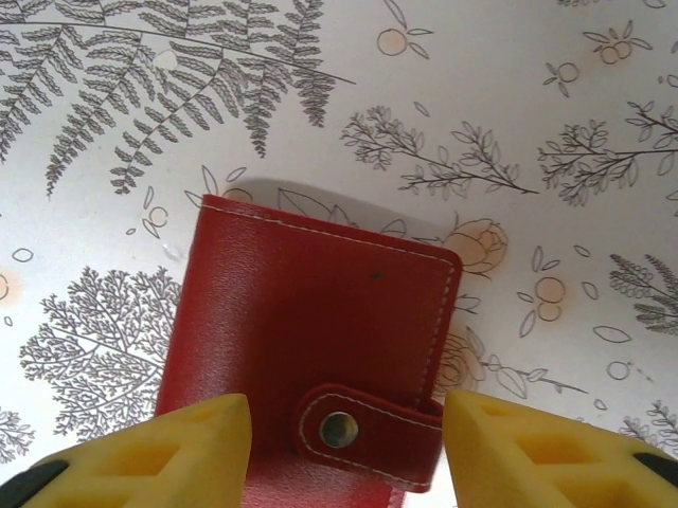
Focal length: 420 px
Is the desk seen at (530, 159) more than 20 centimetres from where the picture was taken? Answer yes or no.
No.

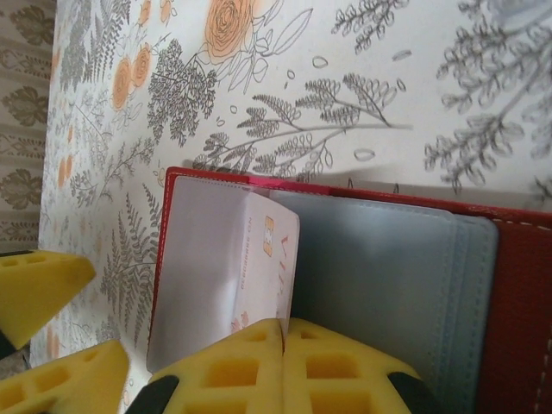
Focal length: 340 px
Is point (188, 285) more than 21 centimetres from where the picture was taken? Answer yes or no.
No.

